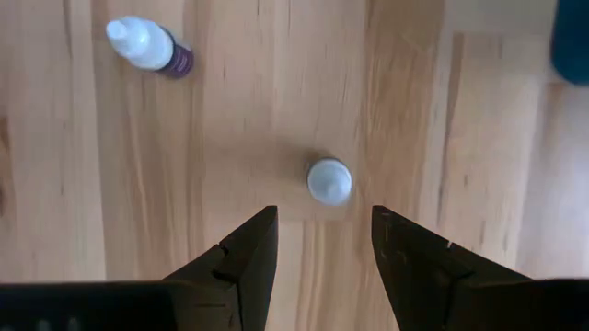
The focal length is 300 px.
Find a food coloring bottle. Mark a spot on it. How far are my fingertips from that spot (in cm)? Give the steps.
Where the fingertips would meet: pixel (326, 217), depth ≈ 10.9 cm
Food coloring bottle: pixel (329, 181), depth ≈ 11.5 cm
Ahead = object depth − fingertip depth = 11.5 − 10.9 = 0.6 cm
Right of the fingertips ≈ 0.1 cm
Down from the fingertips ≈ -1.3 cm
Total distance = √(ahead² + right² + down²) = √(0.6² + 0.1² + (-1.3)²) = 1.4 cm
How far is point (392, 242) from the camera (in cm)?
8.5
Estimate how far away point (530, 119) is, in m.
0.15
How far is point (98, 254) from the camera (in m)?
0.16
